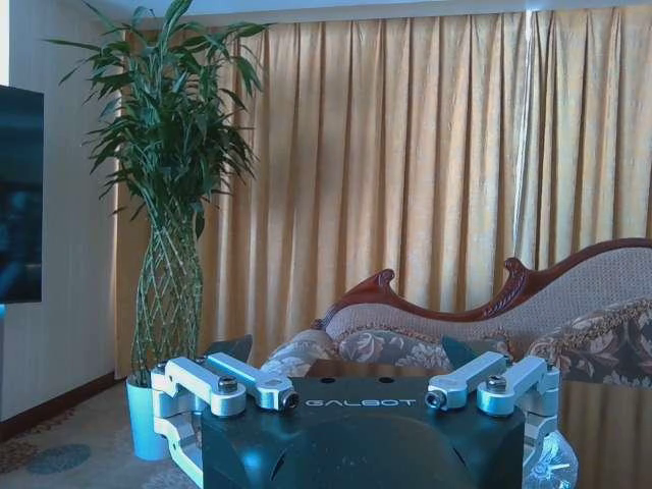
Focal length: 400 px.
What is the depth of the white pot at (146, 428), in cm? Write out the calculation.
Actual size ≈ 35.2 cm
Edges: (140, 386), (152, 461)
Size in pixels = √((152 - 140)² + (461 - 386)²) = 76 px
Depth = focal length · actual size / size in pixels = 400 · 35.2 / 76 = 185.3 cm
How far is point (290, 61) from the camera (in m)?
2.459
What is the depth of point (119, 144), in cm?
180.6
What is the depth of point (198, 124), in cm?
164.7
